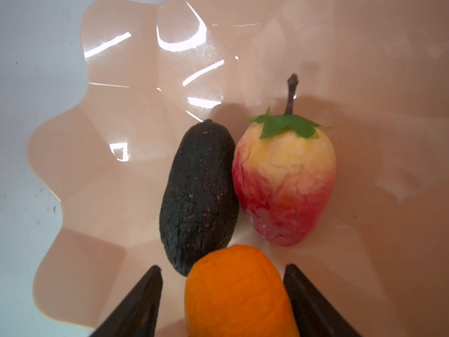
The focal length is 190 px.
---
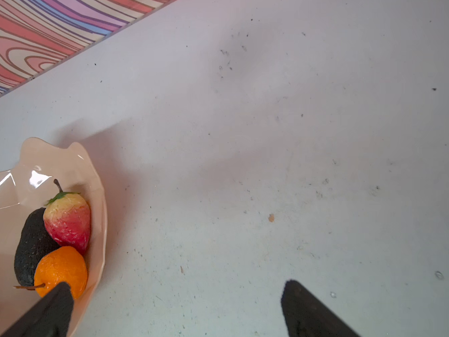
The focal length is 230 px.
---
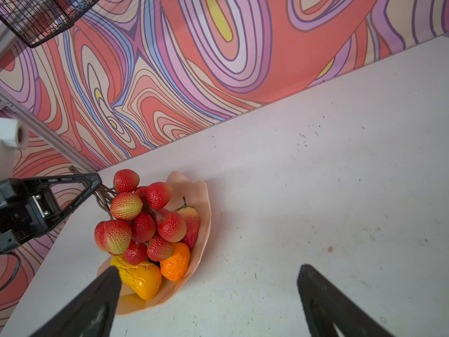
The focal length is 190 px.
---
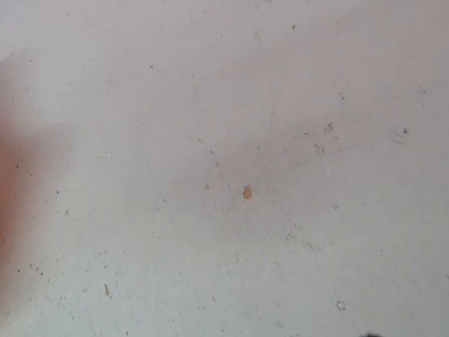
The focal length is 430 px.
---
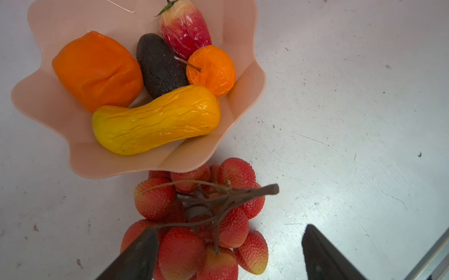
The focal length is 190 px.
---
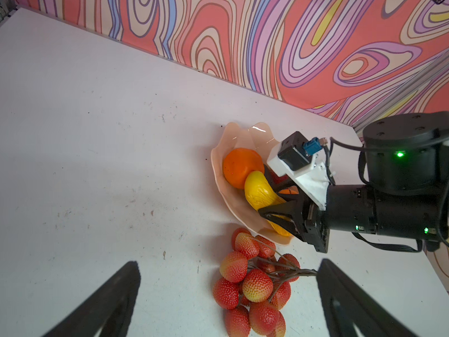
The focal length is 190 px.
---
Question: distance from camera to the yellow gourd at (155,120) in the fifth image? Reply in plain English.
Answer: Depth: 16.9 centimetres.

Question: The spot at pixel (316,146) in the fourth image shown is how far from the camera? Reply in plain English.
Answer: The depth is 28.6 centimetres.

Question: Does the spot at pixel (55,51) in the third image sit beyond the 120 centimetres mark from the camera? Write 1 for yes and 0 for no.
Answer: 0

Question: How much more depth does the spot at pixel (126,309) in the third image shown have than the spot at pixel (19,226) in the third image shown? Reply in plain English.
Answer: Just about 8.5 centimetres.

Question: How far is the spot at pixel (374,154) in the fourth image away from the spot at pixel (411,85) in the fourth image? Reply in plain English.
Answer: I'd say 4.7 centimetres.

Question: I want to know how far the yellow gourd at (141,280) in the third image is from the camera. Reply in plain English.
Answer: It's roughly 27.8 centimetres from the lens.

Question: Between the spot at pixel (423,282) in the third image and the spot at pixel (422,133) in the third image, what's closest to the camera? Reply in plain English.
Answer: It looks like the spot at pixel (423,282) in the third image is nearer.

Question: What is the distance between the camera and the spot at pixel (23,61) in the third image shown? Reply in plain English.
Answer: The spot at pixel (23,61) in the third image shown sits about 51.9 centimetres away.

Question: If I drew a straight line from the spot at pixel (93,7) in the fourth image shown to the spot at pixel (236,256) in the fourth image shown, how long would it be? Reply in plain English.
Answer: Around 23.5 centimetres.

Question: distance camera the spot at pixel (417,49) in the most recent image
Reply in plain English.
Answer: Looks like 61.6 centimetres.

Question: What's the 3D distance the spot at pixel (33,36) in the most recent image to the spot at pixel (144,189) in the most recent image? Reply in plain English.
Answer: They're about 37.8 centimetres apart.

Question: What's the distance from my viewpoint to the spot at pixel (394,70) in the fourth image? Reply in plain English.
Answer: Looks like 29.0 centimetres.

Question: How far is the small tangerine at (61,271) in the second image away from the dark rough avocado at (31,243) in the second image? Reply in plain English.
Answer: About 6.8 centimetres, straight-line.

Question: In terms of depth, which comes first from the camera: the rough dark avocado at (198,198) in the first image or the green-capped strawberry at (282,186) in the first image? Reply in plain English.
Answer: Should be the green-capped strawberry.

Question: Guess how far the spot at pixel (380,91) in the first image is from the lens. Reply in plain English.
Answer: It's roughly 8.9 centimetres from the lens.

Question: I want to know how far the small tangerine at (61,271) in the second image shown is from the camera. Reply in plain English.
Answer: Its depth is about 20.3 centimetres.

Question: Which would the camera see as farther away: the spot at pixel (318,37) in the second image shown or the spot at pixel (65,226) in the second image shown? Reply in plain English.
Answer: The farther one is the spot at pixel (318,37) in the second image shown.

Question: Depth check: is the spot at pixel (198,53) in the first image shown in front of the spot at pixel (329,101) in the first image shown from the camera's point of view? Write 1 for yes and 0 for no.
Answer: 0

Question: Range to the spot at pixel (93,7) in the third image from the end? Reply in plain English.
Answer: 36.0 centimetres.

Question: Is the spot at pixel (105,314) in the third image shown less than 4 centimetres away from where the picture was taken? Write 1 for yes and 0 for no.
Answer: 0

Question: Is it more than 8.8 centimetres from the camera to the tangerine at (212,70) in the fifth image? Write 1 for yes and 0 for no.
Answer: 1

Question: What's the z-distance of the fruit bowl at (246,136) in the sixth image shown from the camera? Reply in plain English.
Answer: 42.6 centimetres, roughly.

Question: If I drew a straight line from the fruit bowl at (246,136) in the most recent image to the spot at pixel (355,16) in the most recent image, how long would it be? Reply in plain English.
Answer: 47.4 centimetres

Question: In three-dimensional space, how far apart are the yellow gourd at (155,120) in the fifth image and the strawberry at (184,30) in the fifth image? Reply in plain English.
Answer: It's about 10.9 centimetres.

